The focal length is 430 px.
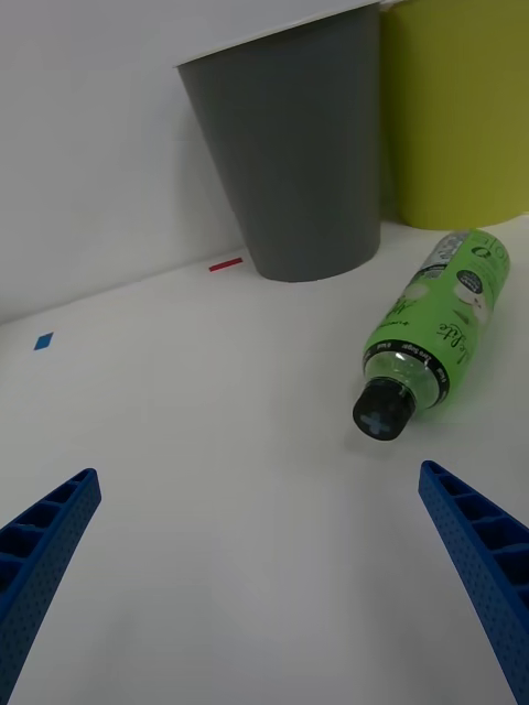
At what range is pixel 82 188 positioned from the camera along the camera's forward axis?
535 mm

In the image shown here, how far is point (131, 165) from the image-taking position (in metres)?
0.533

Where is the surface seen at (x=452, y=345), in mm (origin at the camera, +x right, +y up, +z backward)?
(112, 6, -256)

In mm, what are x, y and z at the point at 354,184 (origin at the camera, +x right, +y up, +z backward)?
(91, 169, -429)

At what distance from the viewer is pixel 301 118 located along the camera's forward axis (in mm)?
376

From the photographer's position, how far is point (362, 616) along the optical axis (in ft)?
0.626

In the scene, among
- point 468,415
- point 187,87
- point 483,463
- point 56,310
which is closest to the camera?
point 483,463

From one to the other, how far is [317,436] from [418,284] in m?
0.126

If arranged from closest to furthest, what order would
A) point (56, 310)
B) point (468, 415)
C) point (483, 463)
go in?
point (483, 463) → point (468, 415) → point (56, 310)

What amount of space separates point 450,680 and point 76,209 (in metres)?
0.580

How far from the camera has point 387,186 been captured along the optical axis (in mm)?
572

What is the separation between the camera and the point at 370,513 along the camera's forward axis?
231 millimetres

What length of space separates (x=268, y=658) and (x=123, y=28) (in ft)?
1.895

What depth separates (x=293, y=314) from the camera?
0.431 meters

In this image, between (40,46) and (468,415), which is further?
(40,46)

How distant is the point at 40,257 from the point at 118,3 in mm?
303

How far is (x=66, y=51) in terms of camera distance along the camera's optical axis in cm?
46.2

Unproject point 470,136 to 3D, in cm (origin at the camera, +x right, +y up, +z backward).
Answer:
(21.0, 22.2, -43.5)

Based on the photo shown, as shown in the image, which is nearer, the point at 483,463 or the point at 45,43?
the point at 483,463

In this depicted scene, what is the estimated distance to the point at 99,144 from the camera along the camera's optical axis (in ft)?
1.686

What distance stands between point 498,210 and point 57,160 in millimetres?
516

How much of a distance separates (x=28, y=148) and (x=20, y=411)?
1.026 feet
